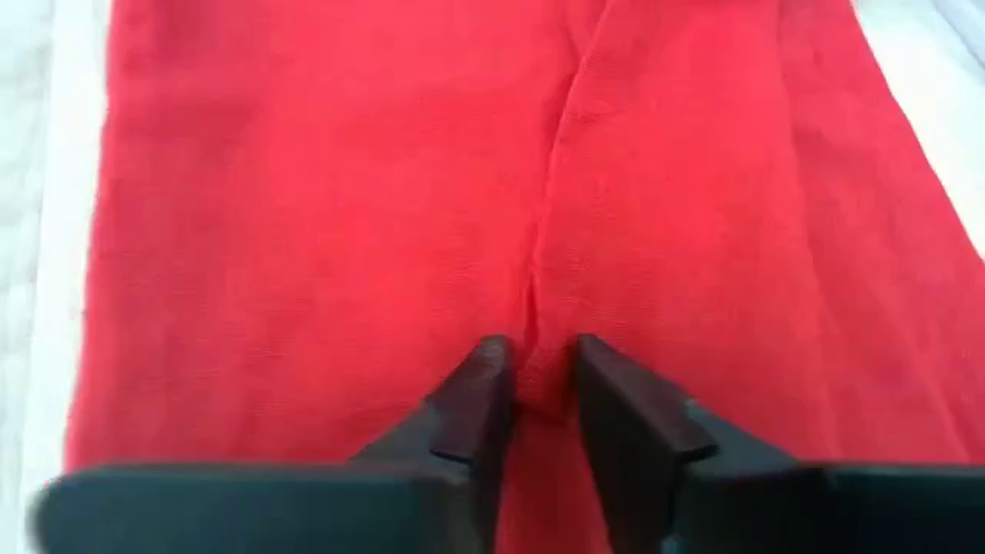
With respect to the gripper tips, the lateral displacement of the cloth near (419, 176) is three centimetres to the left.
In the wrist view, the vertical jog that puts the tool tip in line with the cloth near (419, 176) is four centimetres up.
The depth of the cloth near (419, 176) is twelve centimetres.
